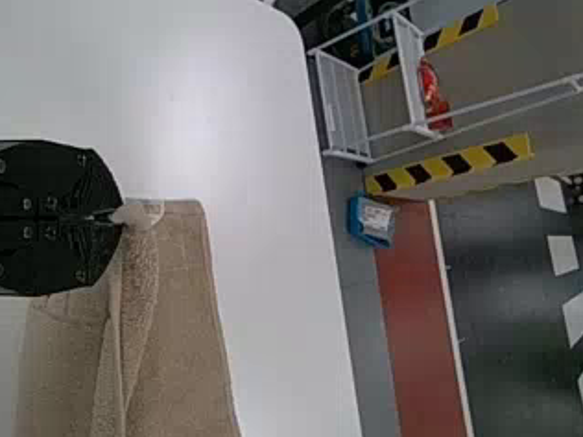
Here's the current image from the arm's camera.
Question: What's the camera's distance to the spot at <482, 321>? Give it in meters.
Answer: 3.31

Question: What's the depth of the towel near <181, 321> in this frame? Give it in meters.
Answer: 0.35

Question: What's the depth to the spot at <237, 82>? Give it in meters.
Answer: 0.48

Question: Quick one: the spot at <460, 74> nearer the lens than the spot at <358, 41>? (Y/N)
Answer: Y

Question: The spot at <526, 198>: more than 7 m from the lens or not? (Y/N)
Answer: N

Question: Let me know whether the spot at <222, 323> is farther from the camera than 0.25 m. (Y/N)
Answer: Y

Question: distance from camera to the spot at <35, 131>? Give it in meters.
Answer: 0.30

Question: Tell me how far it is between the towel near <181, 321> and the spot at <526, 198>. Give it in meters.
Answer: 5.72

